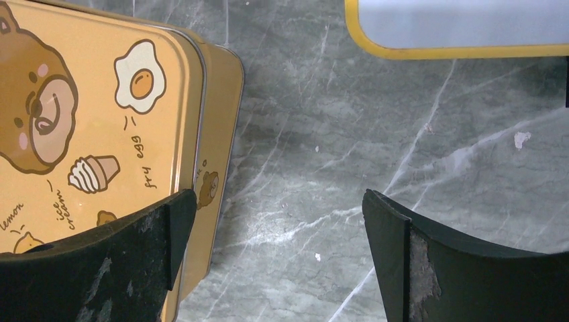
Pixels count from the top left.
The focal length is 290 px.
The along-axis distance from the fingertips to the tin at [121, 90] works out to 33 millimetres.
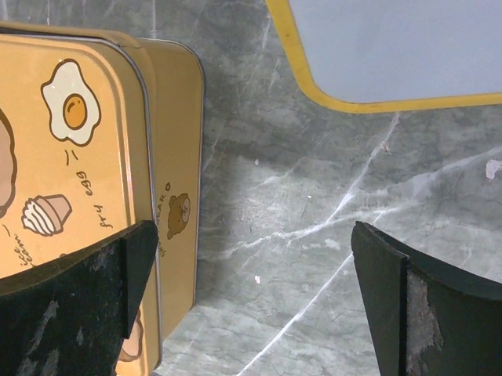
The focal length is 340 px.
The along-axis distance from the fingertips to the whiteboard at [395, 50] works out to 21 millimetres.
